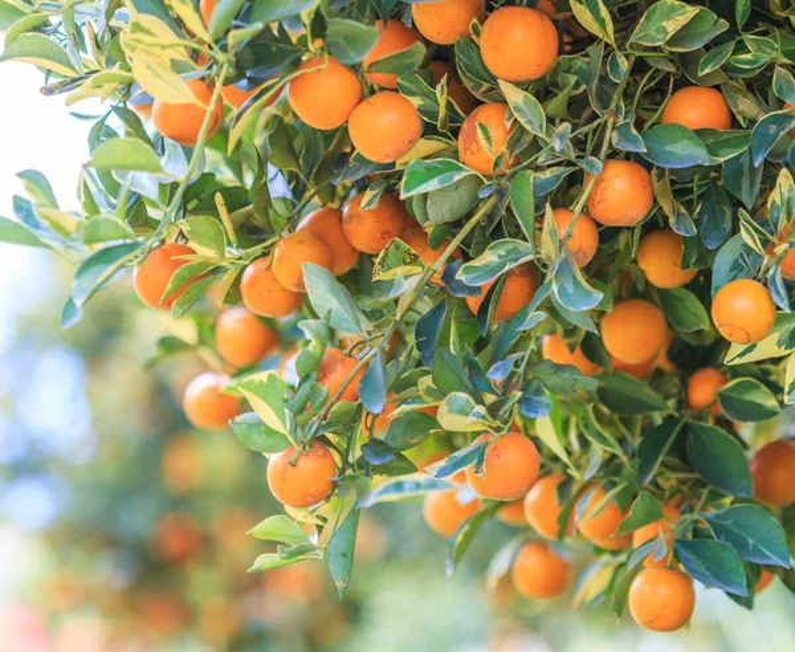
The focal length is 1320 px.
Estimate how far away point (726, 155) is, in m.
0.743
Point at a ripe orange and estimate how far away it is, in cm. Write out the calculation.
Location: (518, 44)
Edges: (481, 32), (557, 56)
Span in pixels = √((557 - 481)² + (56 - 32)²) = 80 px
Actual span ≈ 4.4 cm
Depth = focal length · actual span / span in pixels = 1320 · 4.4 / 80 = 72.6 cm
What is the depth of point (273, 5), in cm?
67.3
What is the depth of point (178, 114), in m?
0.733
